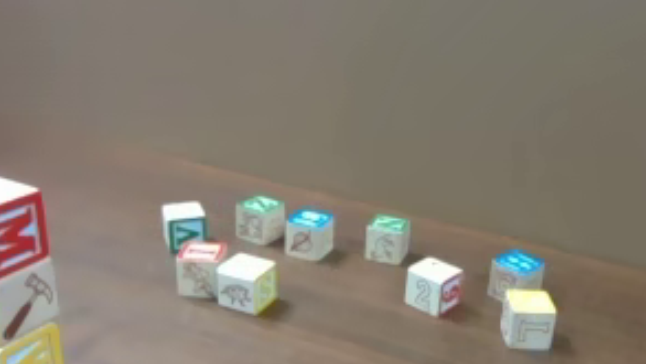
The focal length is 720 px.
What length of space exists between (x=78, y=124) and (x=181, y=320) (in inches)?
18.10

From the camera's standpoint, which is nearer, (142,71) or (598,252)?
(598,252)

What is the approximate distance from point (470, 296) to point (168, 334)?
0.723 feet

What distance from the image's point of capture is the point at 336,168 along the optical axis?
28.42 inches

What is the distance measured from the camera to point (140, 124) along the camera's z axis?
836 mm

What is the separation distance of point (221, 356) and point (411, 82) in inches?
12.50

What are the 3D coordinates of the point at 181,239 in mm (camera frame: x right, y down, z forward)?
(-110, 47, 589)

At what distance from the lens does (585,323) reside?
0.499m

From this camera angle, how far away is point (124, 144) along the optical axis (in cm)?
85.1

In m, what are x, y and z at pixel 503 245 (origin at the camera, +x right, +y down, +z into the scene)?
(0.162, 0.057, 0.623)

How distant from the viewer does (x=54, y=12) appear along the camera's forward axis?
851 millimetres

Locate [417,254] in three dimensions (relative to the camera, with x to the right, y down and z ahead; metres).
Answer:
(0.082, 0.062, 0.605)

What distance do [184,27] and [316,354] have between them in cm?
42.8

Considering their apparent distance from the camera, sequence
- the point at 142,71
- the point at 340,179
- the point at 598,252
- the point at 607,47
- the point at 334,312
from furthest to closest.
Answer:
the point at 142,71 > the point at 340,179 > the point at 598,252 > the point at 607,47 > the point at 334,312

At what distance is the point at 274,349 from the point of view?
464mm

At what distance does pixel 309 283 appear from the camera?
550 mm

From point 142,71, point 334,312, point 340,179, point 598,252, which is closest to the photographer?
point 334,312

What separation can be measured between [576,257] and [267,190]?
31.0 centimetres

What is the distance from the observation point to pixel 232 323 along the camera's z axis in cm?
49.3

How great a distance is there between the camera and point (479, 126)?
63.3cm

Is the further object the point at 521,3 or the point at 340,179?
the point at 340,179

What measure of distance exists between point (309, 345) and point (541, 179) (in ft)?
0.896

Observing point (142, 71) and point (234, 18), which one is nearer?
point (234, 18)
